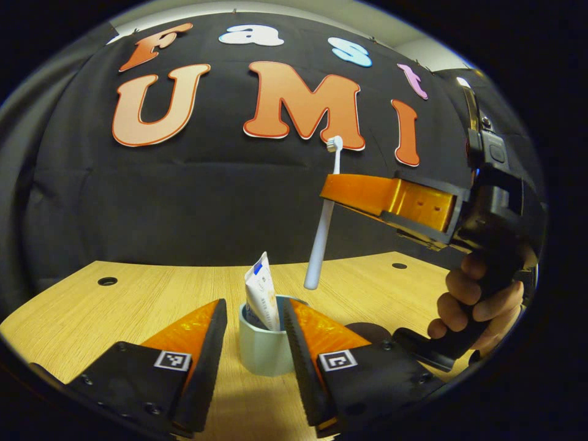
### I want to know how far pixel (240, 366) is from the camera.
Approximately 18.3 centimeters.

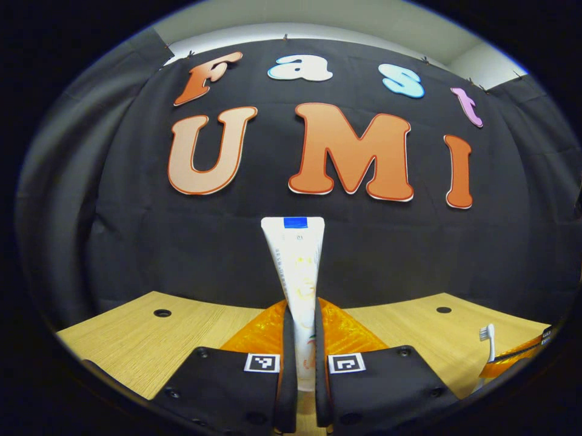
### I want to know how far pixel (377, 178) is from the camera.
Approximately 48.7 centimeters.

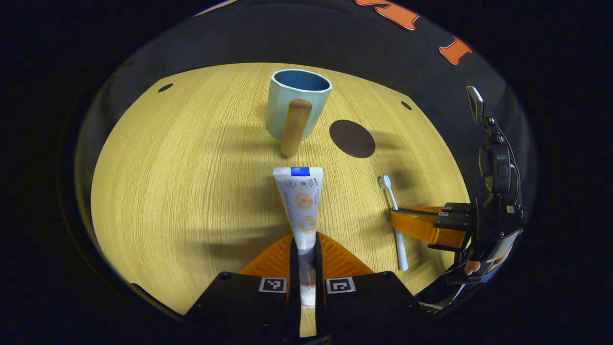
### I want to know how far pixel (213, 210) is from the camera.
Approximately 16.1 centimeters.

